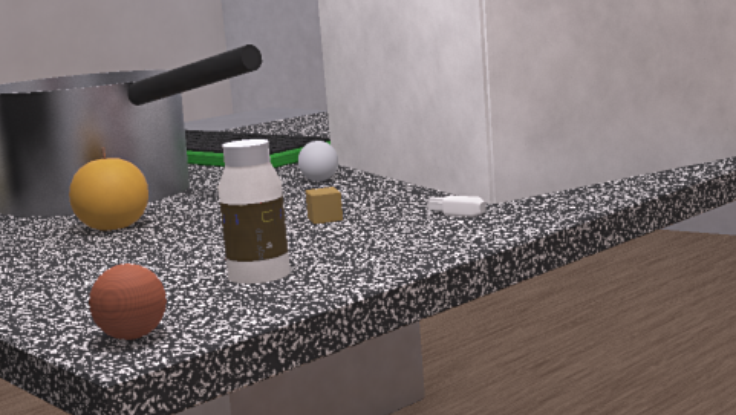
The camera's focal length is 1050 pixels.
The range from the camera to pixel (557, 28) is 876 millimeters.
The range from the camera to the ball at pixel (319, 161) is 1016 millimeters.
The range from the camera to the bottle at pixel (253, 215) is 682 millimeters.
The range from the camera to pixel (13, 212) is 988 millimeters.
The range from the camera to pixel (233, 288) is 684 millimeters.
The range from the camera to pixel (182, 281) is 713 millimeters.
